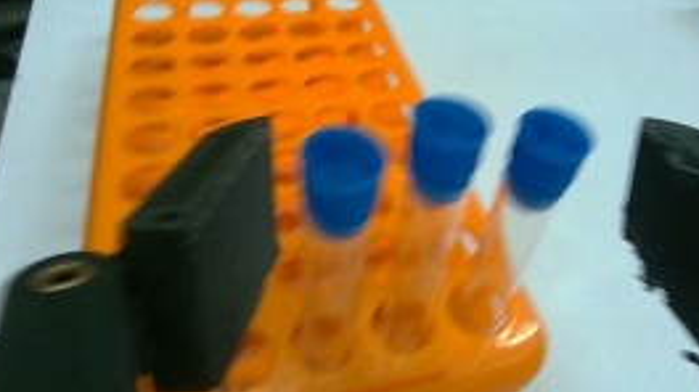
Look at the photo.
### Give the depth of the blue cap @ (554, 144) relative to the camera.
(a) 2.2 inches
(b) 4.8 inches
(b)

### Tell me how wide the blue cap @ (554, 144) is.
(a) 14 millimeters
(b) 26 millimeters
(a)

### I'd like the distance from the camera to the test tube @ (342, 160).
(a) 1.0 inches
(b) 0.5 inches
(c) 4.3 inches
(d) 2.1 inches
(c)

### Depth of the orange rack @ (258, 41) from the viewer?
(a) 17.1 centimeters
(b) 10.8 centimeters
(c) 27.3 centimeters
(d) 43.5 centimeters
(c)

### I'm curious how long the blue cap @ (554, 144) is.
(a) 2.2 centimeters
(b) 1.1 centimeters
(a)

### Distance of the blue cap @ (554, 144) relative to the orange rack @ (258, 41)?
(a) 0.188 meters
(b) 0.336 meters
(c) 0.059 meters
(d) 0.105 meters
(a)

